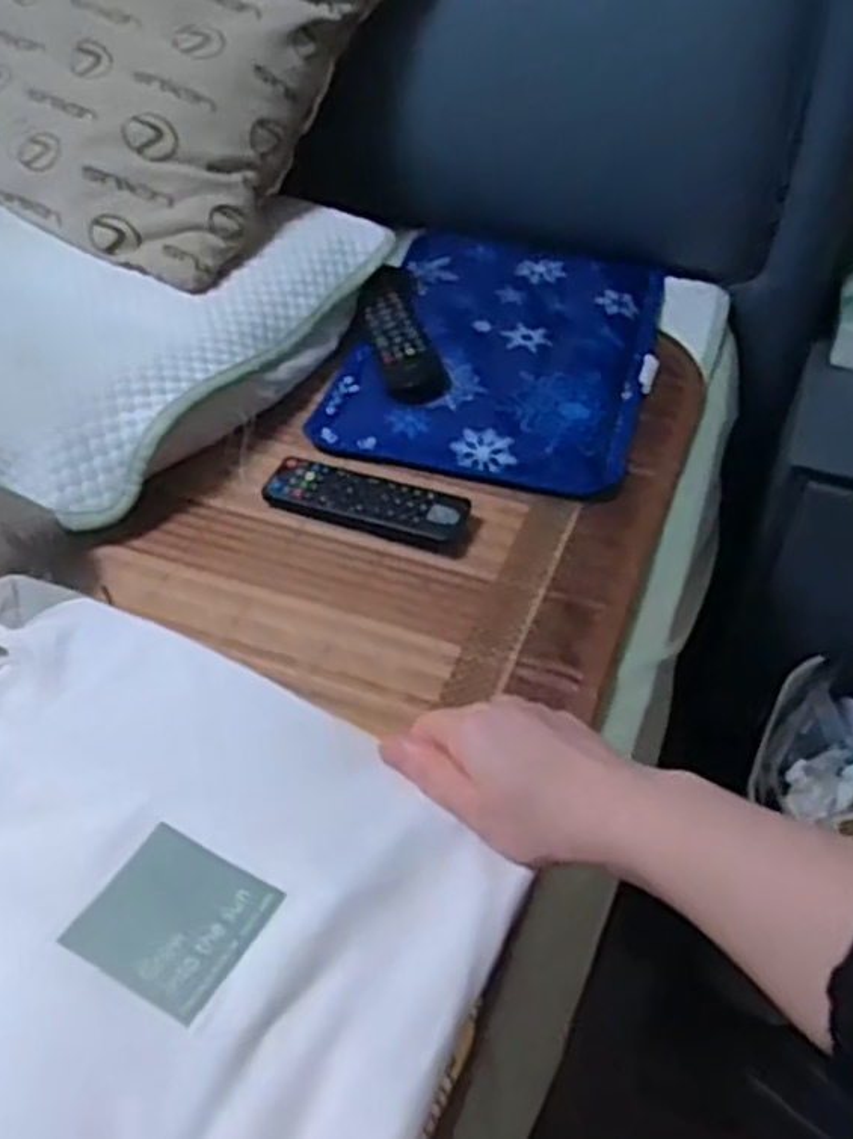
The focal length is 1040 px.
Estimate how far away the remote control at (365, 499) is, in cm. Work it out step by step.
Edge pixels: (270, 477), (468, 530)
True span across the line of sight ~ 14.8 cm
Apparent span = sqrt((468 - 270)**2 + (530 - 477)**2) = 205 px
Distance from the camera = focal length * true span / apparent span = 1040 * 14.8 / 205 = 75.1 cm
